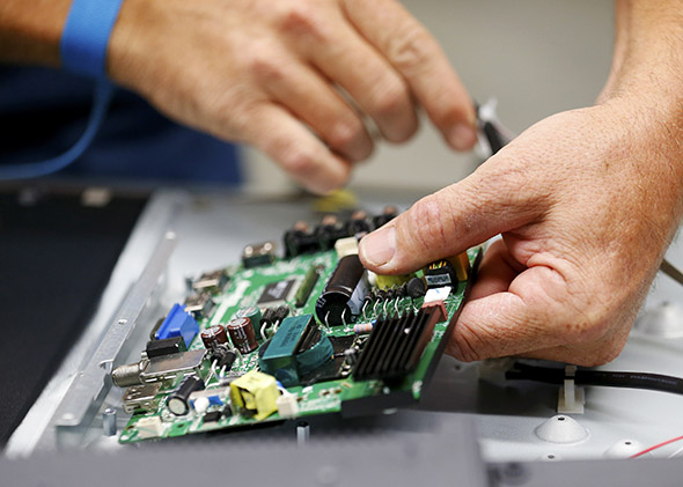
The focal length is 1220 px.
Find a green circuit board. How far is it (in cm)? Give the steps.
Pixel: (314, 384)
Edges: (130, 398), (463, 297)
Span in pixels = sqrt((463 - 130)^2 + (398 - 297)^2) = 348 px
Real span: about 13.0 cm
Depth = focal length * real span / span in pixels = 1220 * 13.0 / 348 = 45.6 cm
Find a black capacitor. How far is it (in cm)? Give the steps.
Pixel: (342, 293)
Edges: (329, 325), (357, 255)
Span in pixels = sqrt((357 - 329)^2 + (325 - 255)^2) = 75 px
Real span: about 3.0 cm
Depth = focal length * real span / span in pixels = 1220 * 3.0 / 75 = 48.8 cm
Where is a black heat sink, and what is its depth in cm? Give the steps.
Pixel: (396, 346)
Edges: (354, 379), (434, 310)
Span in pixels = sqrt((434 - 354)^2 + (379 - 310)^2) = 106 px
Real span: about 3.7 cm
Depth = focal length * real span / span in pixels = 1220 * 3.7 / 106 = 42.6 cm
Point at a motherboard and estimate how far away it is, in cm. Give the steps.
Pixel: (293, 336)
Edges: (116, 384), (470, 280)
Span in pixels = sqrt((470 - 116)^2 + (384 - 280)^2) = 369 px
Real span: about 14.1 cm
Depth = focal length * real span / span in pixels = 1220 * 14.1 / 369 = 46.6 cm
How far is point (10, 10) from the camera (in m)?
0.65
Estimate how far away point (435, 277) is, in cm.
47.1
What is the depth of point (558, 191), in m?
0.45
